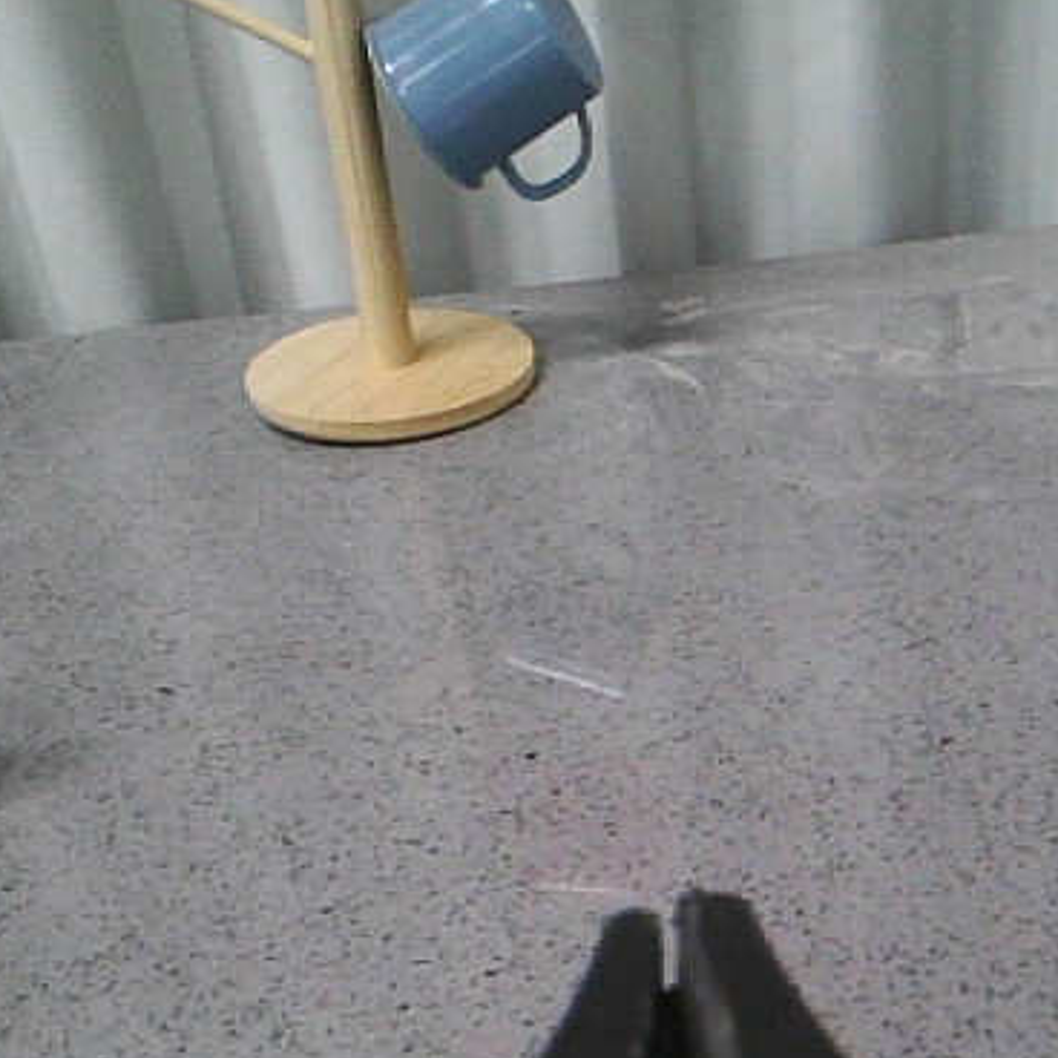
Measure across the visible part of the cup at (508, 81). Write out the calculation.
Real span ≈ 7.7 cm
Endpoints: (416, 137), (584, 36)
Apparent span = √((584 − 416)² + (137 − 36)²) = 196 px
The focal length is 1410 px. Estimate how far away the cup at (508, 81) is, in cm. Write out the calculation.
Distance = focal length × real span / apparent span = 1410 × 7.7 / 196 = 55.4 cm
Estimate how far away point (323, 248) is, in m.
0.729
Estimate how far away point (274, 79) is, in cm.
68.6
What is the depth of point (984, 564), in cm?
46.3
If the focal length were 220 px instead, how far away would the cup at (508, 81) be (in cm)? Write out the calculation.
Distance = focal length × real span / apparent span = 220 × 7.7 / 196 = 8.6 cm
